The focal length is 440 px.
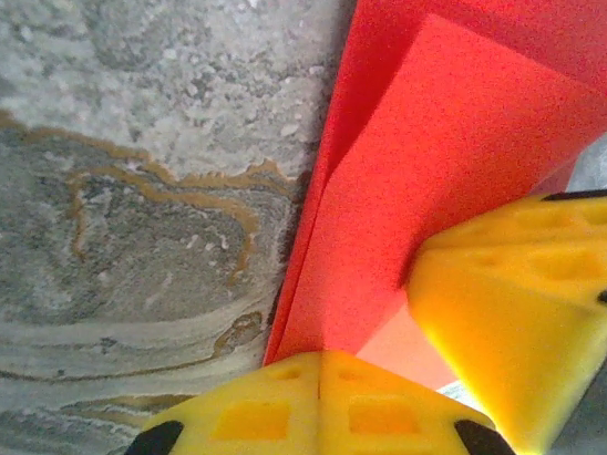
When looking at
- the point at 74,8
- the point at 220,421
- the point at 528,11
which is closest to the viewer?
the point at 74,8

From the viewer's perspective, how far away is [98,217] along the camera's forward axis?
5.5 centimetres

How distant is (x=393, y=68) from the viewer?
0.232 ft

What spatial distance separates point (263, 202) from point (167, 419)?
0.116 feet

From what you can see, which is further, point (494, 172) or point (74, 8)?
point (494, 172)

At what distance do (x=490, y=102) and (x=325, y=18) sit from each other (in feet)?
0.14

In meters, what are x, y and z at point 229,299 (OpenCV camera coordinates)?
(-0.012, 0.012, 0.073)

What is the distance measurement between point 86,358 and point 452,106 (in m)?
0.07

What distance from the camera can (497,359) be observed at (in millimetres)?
80

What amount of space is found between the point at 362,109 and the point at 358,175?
12 millimetres

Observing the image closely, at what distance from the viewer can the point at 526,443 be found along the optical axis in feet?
0.26

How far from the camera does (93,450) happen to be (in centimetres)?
7.0

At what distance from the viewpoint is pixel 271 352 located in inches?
3.29

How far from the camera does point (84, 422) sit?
0.219 feet

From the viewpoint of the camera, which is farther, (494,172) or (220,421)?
(494,172)

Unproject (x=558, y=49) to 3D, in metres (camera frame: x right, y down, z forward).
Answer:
(0.060, -0.042, 0.098)

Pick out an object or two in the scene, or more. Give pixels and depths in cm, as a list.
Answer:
- table (115, 168): 5.4 cm

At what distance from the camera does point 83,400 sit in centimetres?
6.5
